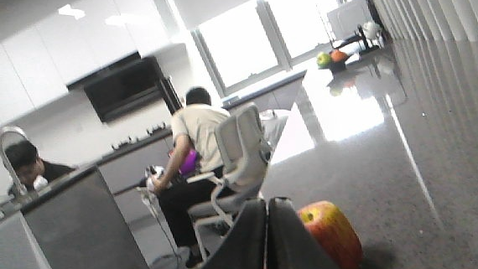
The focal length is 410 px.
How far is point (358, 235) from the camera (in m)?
0.455
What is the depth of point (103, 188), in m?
2.289
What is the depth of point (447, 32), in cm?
157.9
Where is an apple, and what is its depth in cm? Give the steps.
Position in the image: (323, 219)
Endpoints: (310, 203), (359, 263)
Size in pixels = √((359 − 310)² + (263 − 203)²) = 77 px
Actual size ≈ 7.0 cm
Distance = focal length × actual size / size in pixels = 410 × 7.0 / 77 = 37.3 cm
